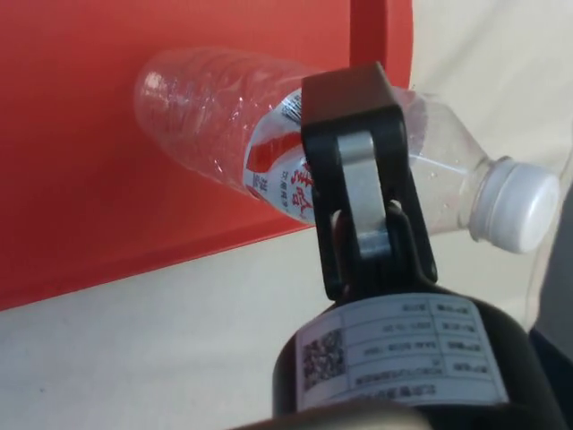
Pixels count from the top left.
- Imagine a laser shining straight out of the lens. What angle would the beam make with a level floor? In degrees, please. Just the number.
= 54
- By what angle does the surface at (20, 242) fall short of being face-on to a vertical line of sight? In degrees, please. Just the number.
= 2
